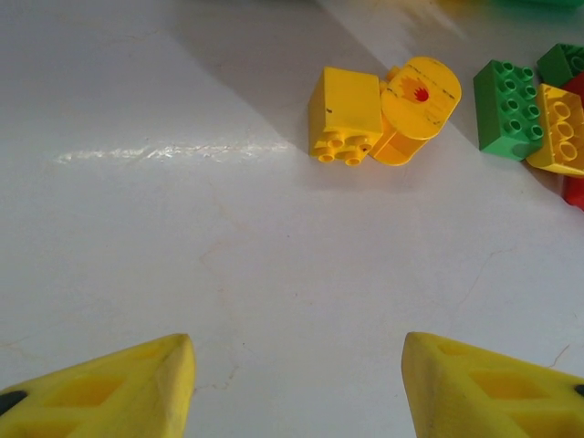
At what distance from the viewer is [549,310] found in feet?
0.685

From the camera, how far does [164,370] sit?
7.6 centimetres

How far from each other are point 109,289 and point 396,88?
178 millimetres

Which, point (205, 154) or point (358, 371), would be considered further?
point (205, 154)

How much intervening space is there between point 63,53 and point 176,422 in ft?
0.667

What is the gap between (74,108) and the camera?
0.608ft

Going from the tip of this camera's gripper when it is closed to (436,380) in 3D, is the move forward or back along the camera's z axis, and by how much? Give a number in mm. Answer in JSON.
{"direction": "back", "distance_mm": 20}

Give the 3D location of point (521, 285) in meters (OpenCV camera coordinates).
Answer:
(0.136, 0.040, 0.211)

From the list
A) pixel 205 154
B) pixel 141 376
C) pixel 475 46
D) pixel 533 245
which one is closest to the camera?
pixel 141 376

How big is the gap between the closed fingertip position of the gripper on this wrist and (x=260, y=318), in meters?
0.080

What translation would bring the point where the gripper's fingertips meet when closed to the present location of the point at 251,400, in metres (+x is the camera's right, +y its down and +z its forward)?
(-0.020, 0.046, 0.065)

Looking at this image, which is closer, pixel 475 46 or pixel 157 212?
pixel 157 212

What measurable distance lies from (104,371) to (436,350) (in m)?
0.070

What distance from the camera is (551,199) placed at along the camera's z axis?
23.9 cm

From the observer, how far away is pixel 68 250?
0.531ft

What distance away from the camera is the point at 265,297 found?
0.175m

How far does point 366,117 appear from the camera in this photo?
0.186m

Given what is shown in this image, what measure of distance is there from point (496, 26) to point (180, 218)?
0.962ft

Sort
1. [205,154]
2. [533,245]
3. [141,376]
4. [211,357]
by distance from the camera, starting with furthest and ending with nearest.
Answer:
[533,245] → [205,154] → [211,357] → [141,376]

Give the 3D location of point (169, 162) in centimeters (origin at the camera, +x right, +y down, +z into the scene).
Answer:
(-6.4, -2.9, 18.7)

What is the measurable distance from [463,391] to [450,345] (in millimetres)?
20

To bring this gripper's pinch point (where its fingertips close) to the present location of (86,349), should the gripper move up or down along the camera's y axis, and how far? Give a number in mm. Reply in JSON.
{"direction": "down", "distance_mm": 21}

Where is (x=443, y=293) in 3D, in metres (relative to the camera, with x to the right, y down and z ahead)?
(0.084, 0.041, 0.197)

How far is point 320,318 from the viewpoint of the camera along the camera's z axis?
17.7 centimetres

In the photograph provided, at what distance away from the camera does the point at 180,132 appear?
0.194 metres

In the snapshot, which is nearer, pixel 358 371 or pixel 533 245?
pixel 358 371

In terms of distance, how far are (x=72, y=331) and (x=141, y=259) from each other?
4.1cm
